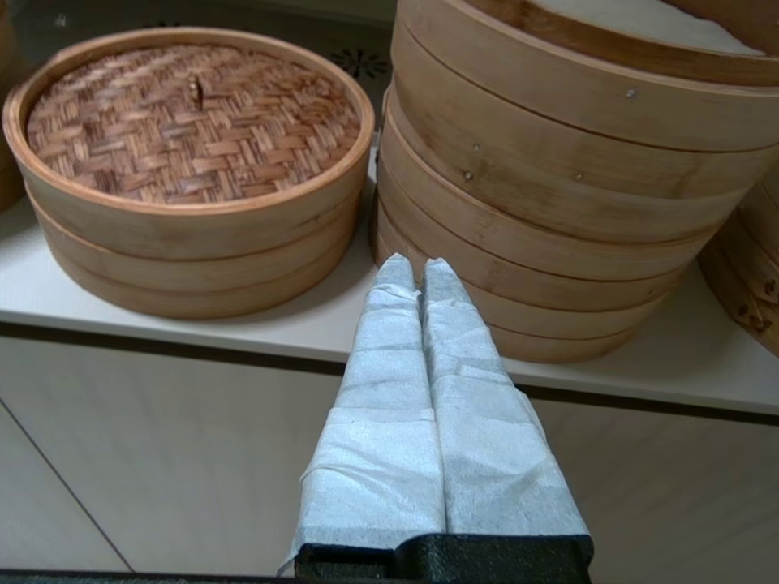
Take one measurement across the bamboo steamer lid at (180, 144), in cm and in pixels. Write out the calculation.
True size ≈ 24.1 cm
Opposite edges: (10, 144), (369, 144)
Size in the image = 369 − 10 = 359 px
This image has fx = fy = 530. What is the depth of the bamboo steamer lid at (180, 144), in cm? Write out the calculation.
Depth = focal length × true size ÷ size in the image = 530 × 24.1 ÷ 359 = 35.6 cm
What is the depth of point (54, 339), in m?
0.407
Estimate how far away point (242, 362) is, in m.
0.412
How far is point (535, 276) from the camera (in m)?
0.343
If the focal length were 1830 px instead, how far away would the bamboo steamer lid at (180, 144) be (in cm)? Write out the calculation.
Depth = focal length × true size ÷ size in the image = 1830 × 24.1 ÷ 359 = 122.8 cm
